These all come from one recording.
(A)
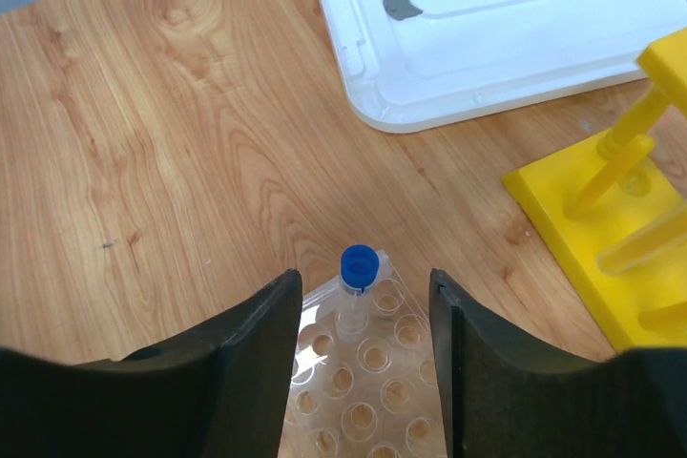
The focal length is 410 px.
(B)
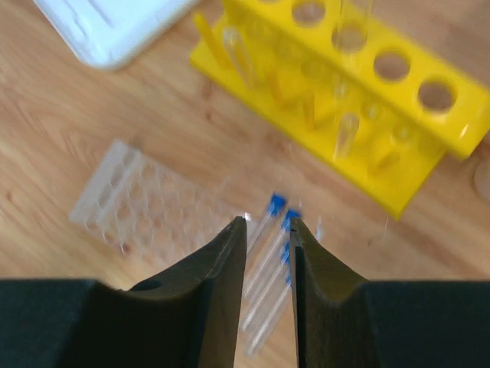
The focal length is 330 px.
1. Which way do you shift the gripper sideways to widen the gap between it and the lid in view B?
Right
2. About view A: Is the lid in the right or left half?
Right
